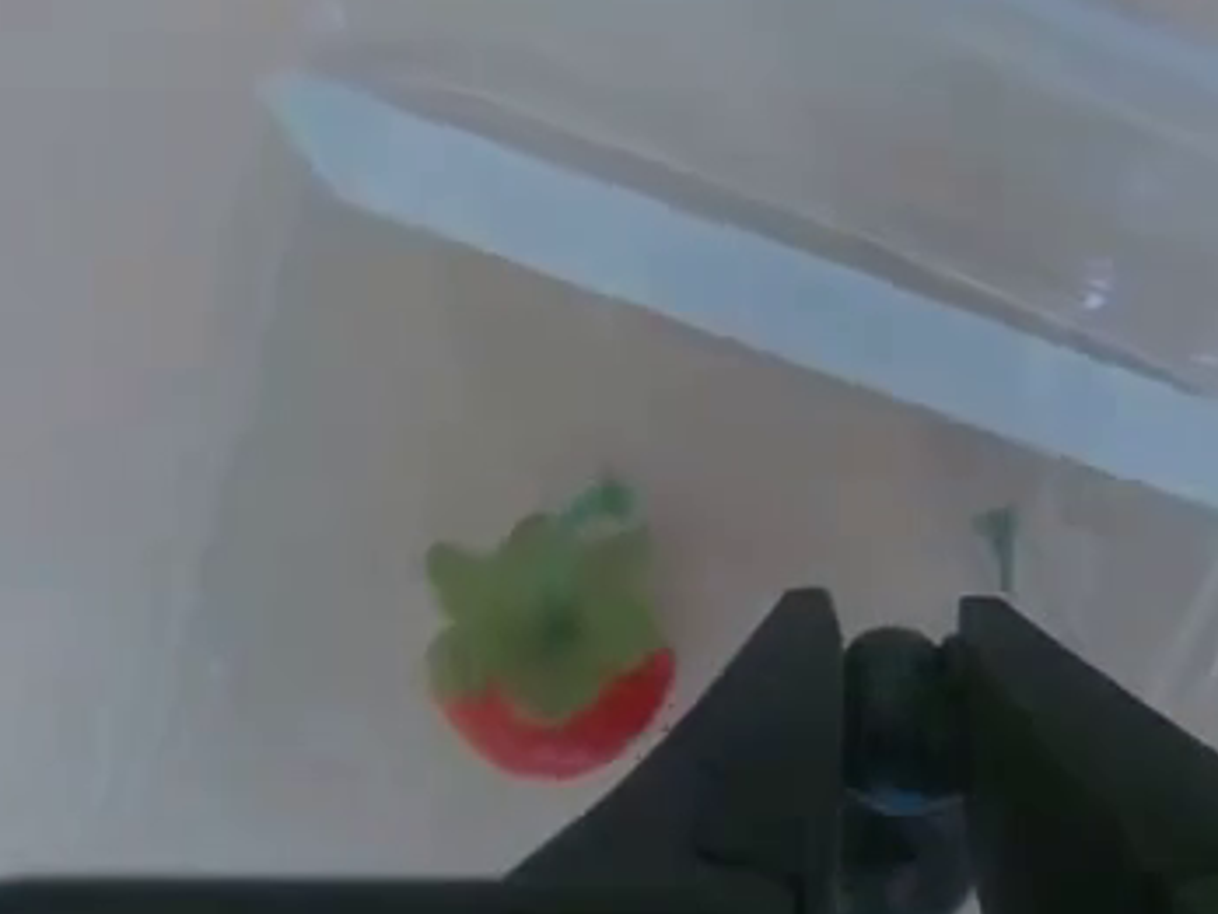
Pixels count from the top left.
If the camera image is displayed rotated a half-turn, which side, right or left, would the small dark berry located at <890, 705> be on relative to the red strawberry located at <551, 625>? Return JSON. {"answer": "left"}
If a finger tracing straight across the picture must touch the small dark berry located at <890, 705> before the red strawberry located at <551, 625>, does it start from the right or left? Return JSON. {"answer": "right"}
